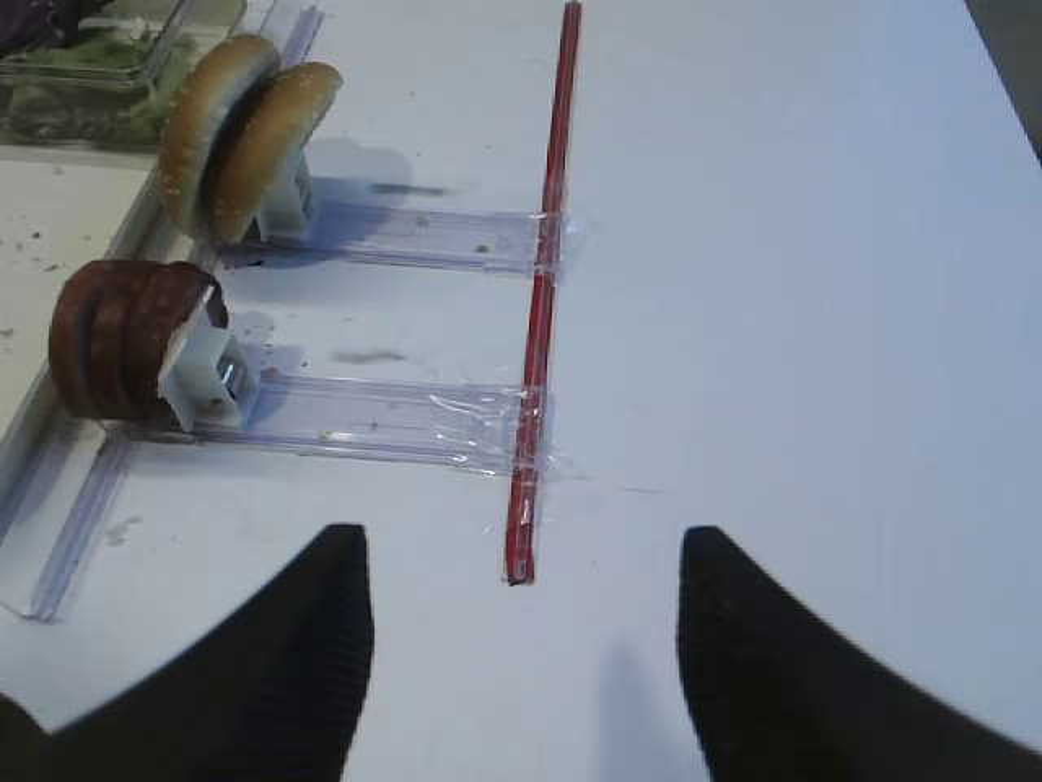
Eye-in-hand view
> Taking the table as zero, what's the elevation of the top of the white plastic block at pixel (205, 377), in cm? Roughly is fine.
about 5 cm
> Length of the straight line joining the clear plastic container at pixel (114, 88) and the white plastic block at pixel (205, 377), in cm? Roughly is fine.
about 21 cm
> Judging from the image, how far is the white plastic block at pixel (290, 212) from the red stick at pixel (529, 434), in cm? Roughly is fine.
about 16 cm
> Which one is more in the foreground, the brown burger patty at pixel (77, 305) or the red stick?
the brown burger patty
